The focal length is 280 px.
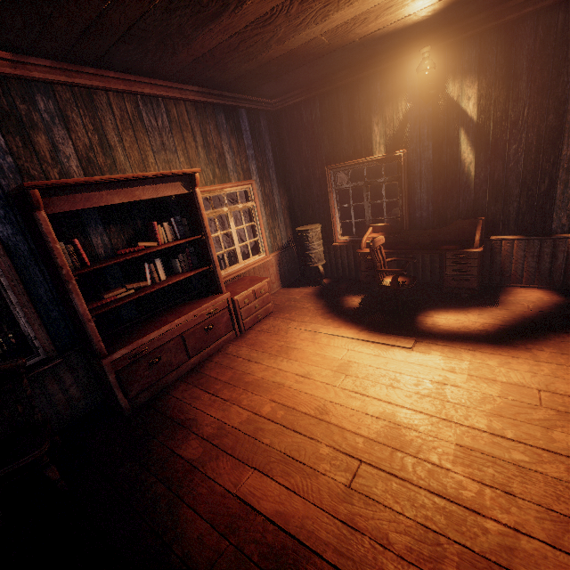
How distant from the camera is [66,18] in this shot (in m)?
2.51

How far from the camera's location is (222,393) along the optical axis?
352 cm

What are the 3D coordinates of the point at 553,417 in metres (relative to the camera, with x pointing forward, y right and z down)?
(2.46, 2.31, 1.14)

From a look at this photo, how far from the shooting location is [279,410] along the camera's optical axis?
309 centimetres

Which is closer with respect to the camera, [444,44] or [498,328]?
[498,328]

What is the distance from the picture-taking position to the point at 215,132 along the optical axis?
4.99m

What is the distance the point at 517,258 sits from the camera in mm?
4625

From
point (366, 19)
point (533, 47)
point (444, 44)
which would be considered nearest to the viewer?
point (366, 19)

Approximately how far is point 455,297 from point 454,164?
2203mm

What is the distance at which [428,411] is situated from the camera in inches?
108

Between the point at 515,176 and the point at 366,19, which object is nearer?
the point at 366,19

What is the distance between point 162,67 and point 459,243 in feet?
16.6

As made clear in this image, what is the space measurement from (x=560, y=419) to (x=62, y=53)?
5.94 m

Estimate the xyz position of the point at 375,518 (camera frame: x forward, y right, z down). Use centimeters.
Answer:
(198, 63, 162)

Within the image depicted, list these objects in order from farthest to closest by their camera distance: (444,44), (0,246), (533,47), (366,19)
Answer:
(444,44), (533,47), (366,19), (0,246)

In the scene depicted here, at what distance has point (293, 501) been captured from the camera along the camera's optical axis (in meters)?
2.16

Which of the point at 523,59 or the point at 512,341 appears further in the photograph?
the point at 523,59

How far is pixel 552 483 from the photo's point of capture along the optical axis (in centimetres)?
199

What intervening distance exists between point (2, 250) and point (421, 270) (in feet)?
20.1

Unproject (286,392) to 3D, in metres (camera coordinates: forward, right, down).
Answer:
(3.34, 0.02, 1.26)

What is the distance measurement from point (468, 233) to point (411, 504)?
4290mm

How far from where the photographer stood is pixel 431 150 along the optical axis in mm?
4797

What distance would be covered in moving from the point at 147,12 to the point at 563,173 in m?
5.44
